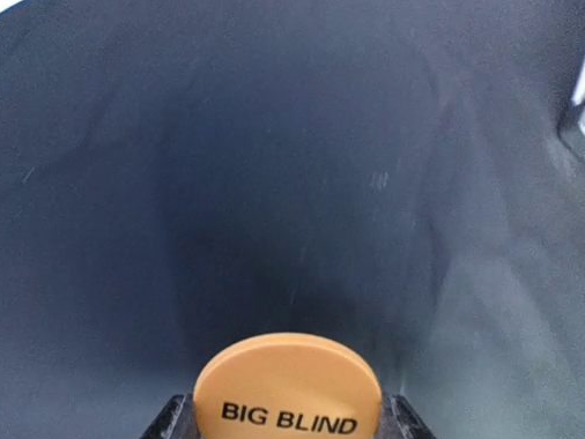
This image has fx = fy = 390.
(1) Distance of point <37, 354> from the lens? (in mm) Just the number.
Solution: 118
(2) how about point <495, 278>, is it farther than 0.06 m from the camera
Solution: Yes
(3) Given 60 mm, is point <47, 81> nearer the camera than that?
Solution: No
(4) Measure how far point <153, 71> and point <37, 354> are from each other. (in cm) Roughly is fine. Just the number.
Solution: 11
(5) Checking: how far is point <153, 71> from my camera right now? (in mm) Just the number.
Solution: 118
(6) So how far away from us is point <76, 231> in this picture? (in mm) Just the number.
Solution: 118
